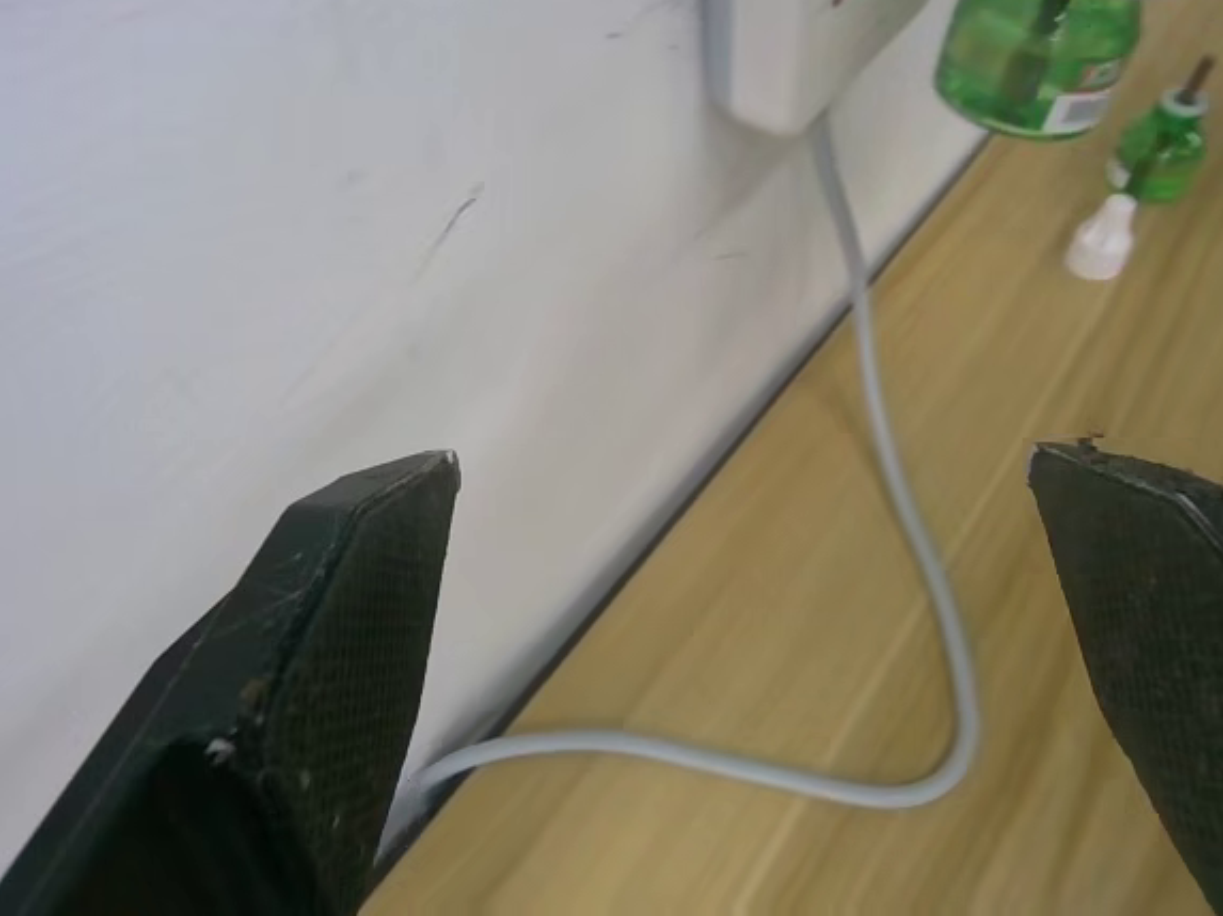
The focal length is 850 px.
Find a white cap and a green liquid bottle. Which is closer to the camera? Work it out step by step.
White cap: pixel (1100, 248), depth ~ 40.7 cm
Green liquid bottle: pixel (1038, 45), depth ~ 19.8 cm
Depths: 19.8 < 40.7
Closer to the camera: green liquid bottle
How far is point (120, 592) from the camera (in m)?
0.165
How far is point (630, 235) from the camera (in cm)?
25.4
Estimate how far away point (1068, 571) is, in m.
0.095
